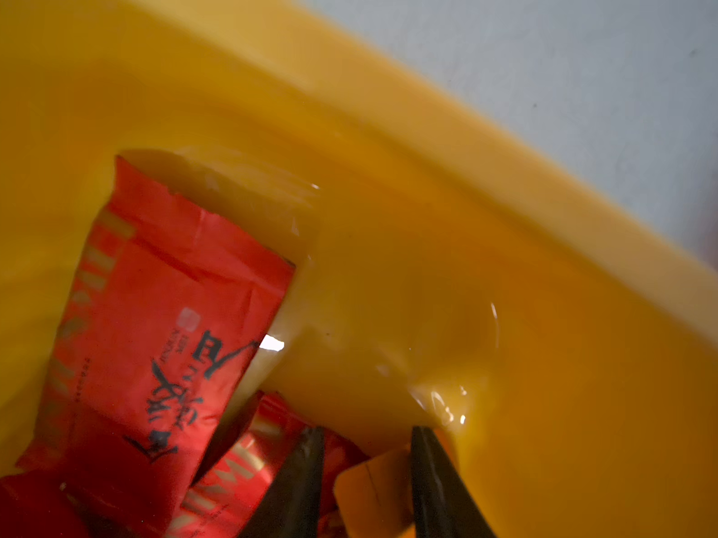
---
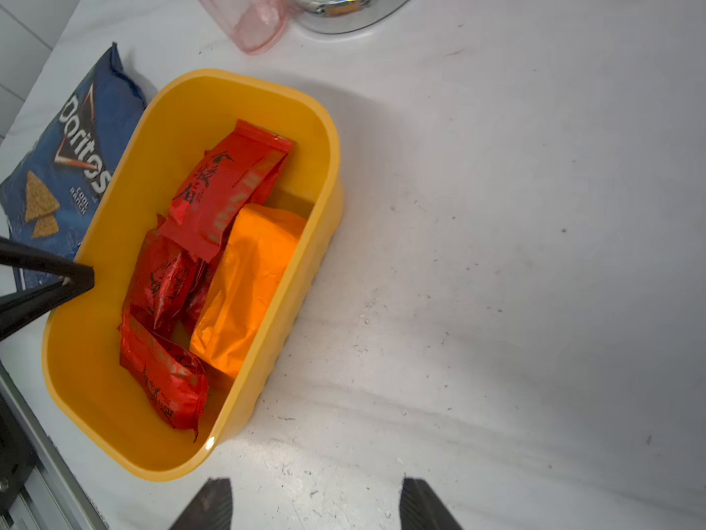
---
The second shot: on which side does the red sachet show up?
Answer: left
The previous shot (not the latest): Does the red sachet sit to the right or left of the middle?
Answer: left
